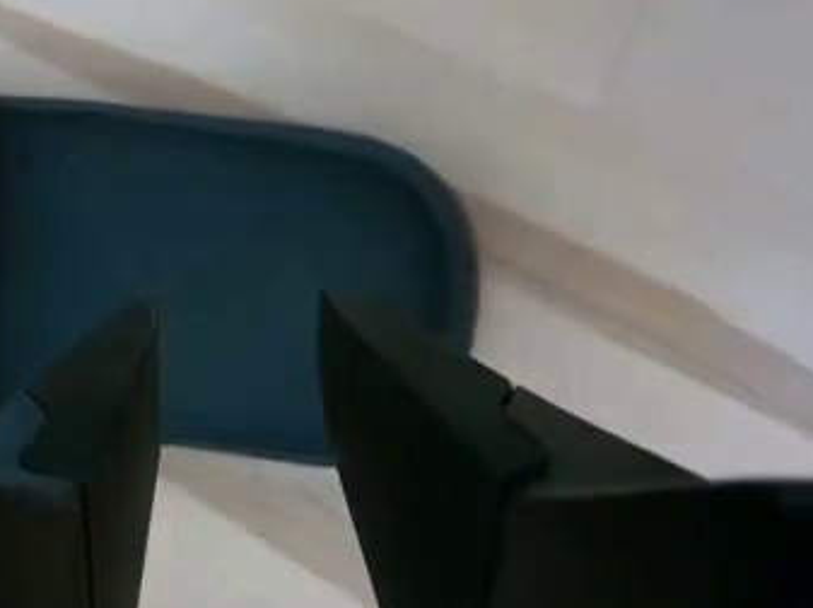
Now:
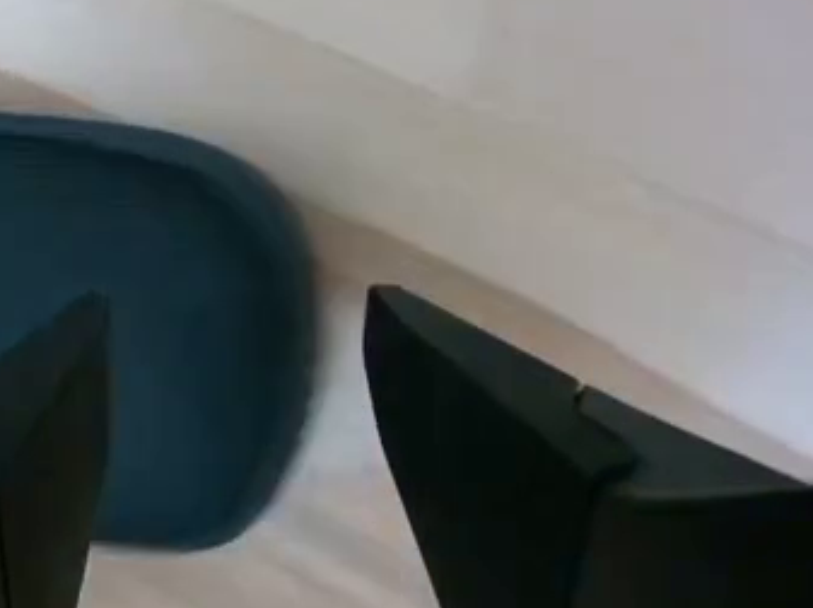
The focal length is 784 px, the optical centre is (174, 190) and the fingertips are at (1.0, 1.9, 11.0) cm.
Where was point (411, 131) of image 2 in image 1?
[555, 136]
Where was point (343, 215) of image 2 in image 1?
[496, 203]
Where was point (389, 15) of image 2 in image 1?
[538, 40]
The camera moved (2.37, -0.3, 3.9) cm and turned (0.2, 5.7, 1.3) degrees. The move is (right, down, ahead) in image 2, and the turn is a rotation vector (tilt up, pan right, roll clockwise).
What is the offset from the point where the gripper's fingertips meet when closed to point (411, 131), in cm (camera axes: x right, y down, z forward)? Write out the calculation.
In image 1: (555, 136)
Lens distortion: small
Corrected for the turn = (555, 136) rotated by (-0.2, -5.7, -1.3) degrees = (461, 134)
Parallax in x = 461 - 411 = 50 px
Pixels from centre = 461 - 174 = 287 px
Depth = (focal length * move right - pixels from centre * move ahead) / parallax = (784 * 2.37 - 287 * 3.9) / 50 = (1858.08 - 1119.3) / 50 = 738.78 / 50 = 14.8 cm
Right of the camera = (x - centre x) * depth / focal length = (411 - 174) * 14.8 / 784 = 4.5 cm
Down from the camera = (y - centre y) * depth / focal length = (131 - 190) * 14.8 / 784 = -1.1 cm
Offset = (right, down, depth) - fingertips = (4.5, -1.1, 14.8) - (1.0, 1.9, 11.0) = (3.5, -3.0, 3.8) cm
Would the fingertips close on that exact spot? no
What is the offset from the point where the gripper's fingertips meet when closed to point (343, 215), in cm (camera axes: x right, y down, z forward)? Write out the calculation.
In image 1: (496, 203)
Lens distortion: small
Corrected for the turn = (496, 203) rotated by (-0.2, -5.7, -1.3) degrees = (408, 199)
Parallax in x = 408 - 343 = 65 px
Pixels from centre = 408 - 174 = 234 px
Depth = (focal length * move right - pixels from centre * move ahead) / parallax = (784 * 2.37 - 234 * 3.9) / 65 = (1858.08 - 912.6) / 65 = 945.48 / 65 = 14.5 cm
Right of the camera = (x - centre x) * depth / focal length = (343 - 174) * 14.5 / 784 = 3.1 cm
Down from the camera = (y - centre y) * depth / focal length = (215 - 190) * 14.5 / 784 = 0.5 cm
Offset = (right, down, depth) - fingertips = (3.1, 0.5, 14.5) - (1.0, 1.9, 11.0) = (2.1, -1.4, 3.5) cm
Would the fingertips close on that exact spot? no
